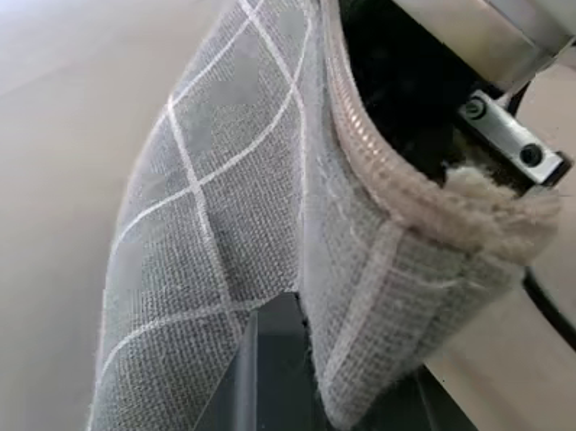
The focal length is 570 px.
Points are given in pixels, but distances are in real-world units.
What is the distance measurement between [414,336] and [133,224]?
0.08 m

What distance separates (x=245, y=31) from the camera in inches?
5.27

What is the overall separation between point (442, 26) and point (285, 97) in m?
0.03

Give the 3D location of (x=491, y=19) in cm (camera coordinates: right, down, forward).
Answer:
(3.6, -3.4, 10.6)

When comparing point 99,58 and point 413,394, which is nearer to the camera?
point 413,394

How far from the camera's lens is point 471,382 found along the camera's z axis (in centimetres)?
17.3

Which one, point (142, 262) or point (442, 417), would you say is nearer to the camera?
point (442, 417)

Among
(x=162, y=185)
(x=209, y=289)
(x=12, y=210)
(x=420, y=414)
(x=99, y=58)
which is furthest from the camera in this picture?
(x=99, y=58)

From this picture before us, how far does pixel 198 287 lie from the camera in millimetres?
106

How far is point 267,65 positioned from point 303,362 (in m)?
0.08

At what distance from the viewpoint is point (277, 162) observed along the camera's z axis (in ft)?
0.38

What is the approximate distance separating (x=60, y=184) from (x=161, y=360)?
0.536ft

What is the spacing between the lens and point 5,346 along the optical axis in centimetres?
15.9

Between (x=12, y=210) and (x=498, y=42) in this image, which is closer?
(x=498, y=42)

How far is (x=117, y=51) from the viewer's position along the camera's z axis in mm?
385

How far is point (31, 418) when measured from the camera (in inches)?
5.46

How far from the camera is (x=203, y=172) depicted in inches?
4.90

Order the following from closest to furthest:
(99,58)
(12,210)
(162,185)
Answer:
(162,185) → (12,210) → (99,58)

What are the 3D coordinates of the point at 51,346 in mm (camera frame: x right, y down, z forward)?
(-69, 38, 161)

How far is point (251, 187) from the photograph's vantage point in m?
0.12

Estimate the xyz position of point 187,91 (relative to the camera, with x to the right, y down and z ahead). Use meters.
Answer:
(-0.025, -0.030, 0.142)

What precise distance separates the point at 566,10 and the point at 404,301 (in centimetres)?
6.7

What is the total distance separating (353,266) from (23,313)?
0.473ft
